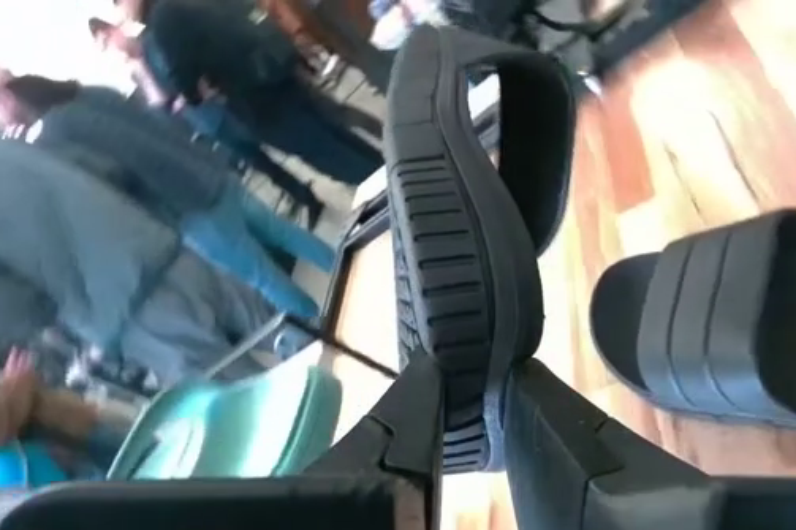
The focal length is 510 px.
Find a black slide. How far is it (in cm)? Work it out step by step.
Location: (763, 325)
Opposite edges: (757, 421), (782, 211)
Span in the image = sqrt((782 - 757)**2 + (421 - 211)**2) = 211 px
Physical span ~ 10.2 cm
Depth = focal length * physical span / span in the image = 510 * 10.2 / 211 = 24.7 cm
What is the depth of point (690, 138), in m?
0.402
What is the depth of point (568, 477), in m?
0.067
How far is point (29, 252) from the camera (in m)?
1.326
